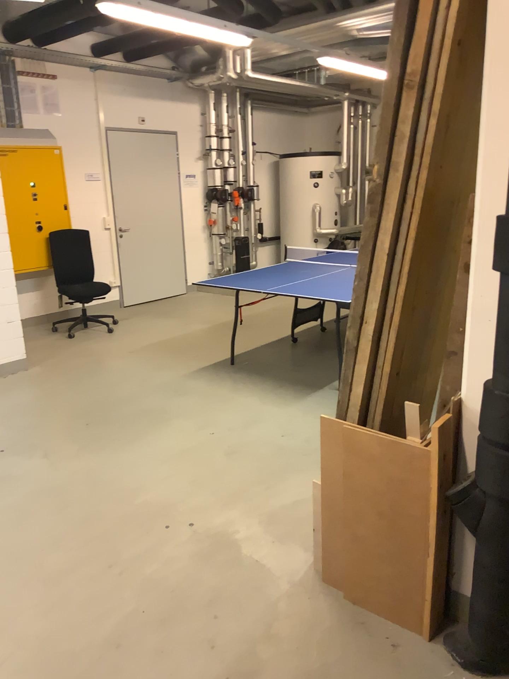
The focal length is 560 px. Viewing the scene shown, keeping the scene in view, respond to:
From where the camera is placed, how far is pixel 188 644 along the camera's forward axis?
1.93 meters

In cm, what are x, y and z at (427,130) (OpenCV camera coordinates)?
(53, -62, 173)

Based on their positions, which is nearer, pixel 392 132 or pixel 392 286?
pixel 392 132

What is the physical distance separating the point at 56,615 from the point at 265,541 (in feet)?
2.90

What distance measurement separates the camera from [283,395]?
4.18 m

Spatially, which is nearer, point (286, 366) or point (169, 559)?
point (169, 559)

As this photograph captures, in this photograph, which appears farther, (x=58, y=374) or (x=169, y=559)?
(x=58, y=374)

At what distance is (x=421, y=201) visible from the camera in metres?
1.80

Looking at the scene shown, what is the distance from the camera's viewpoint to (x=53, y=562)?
238cm

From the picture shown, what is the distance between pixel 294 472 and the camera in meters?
3.06

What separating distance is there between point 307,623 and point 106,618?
736mm

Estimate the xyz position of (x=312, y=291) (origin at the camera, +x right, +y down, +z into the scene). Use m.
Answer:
(0.45, -0.31, 4.30)

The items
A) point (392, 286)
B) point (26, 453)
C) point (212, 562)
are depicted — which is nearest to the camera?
point (392, 286)

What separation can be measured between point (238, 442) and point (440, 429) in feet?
5.82

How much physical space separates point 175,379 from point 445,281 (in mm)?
2950

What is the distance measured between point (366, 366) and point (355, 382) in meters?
0.08

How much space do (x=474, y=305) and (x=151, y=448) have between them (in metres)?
2.17

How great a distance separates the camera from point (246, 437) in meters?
3.49

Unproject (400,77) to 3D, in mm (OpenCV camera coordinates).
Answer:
(441, -765, 1685)

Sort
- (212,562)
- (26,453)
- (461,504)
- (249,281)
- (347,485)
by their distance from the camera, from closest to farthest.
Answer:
1. (461,504)
2. (347,485)
3. (212,562)
4. (26,453)
5. (249,281)

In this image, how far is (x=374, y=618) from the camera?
2.02 meters

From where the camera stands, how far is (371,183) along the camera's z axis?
5.99 ft

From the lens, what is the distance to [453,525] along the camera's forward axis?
75.0 inches
